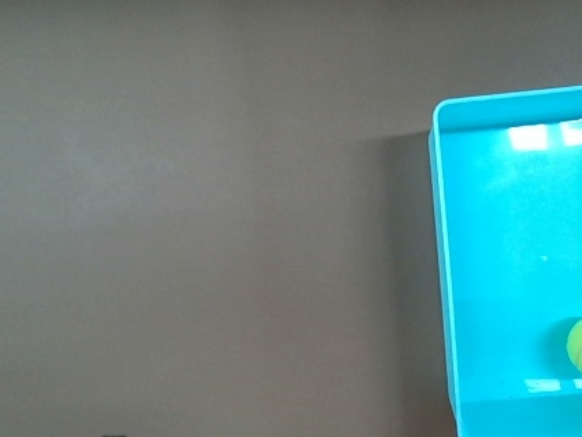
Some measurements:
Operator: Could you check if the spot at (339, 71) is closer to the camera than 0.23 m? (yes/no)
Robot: No
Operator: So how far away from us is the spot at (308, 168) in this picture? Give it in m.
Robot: 0.584 m
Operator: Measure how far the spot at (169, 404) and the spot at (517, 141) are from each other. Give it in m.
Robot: 0.479 m
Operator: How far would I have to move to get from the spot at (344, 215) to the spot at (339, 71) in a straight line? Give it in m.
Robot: 0.153 m
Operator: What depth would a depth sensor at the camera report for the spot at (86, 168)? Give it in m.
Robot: 0.611 m
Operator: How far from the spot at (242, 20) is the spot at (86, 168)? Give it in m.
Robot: 0.235 m
